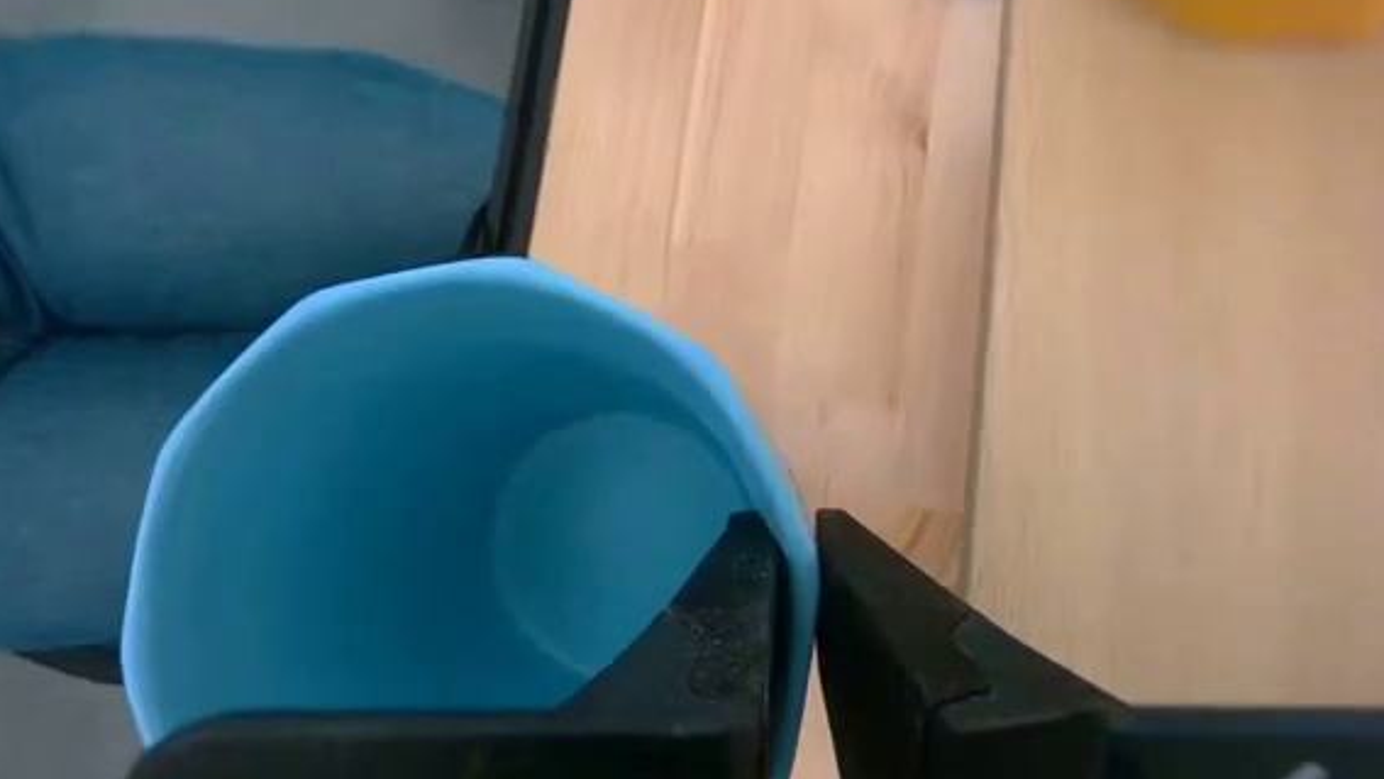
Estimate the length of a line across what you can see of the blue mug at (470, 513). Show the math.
True size ≈ 8.4 cm
Edge pixels: (153, 485), (814, 544)
Apparent size = √((814 − 153)² + (544 − 485)²) = 664 px
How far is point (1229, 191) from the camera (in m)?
0.13
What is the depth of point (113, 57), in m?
0.45
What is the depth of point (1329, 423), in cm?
12.2
